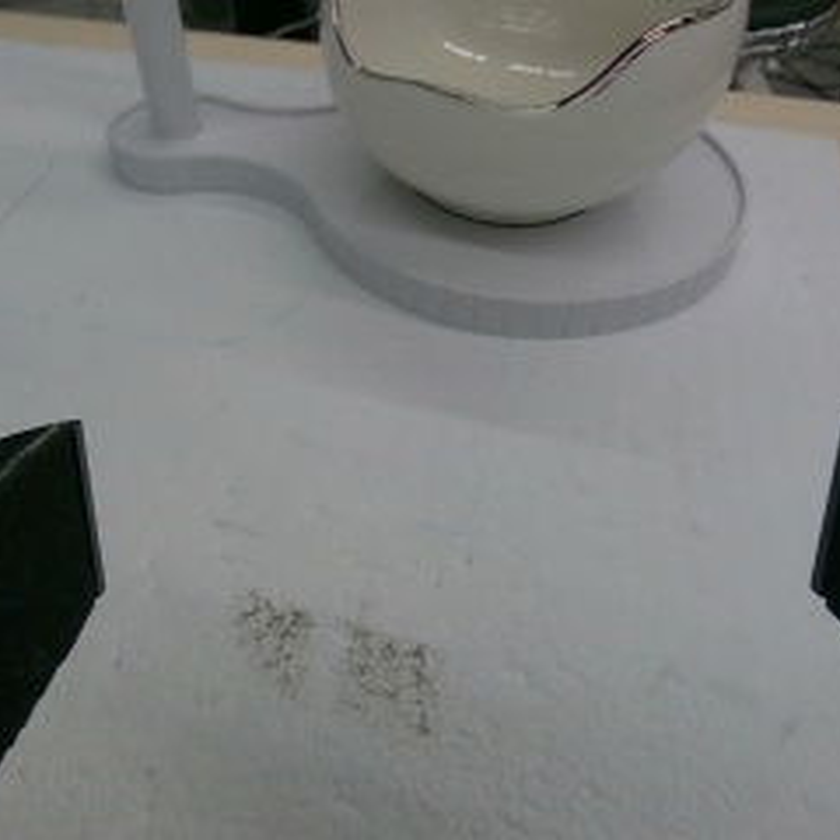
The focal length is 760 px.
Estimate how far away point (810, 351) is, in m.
0.25
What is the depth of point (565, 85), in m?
0.29
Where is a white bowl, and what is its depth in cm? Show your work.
Location: (516, 113)
Endpoints: (348, 112), (705, 112)
Size in pixels = 705 - 348 = 357 px
Actual size: about 10.9 cm
Depth = focal length * actual size / size in pixels = 760 * 10.9 / 357 = 23.2 cm
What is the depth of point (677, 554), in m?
0.20
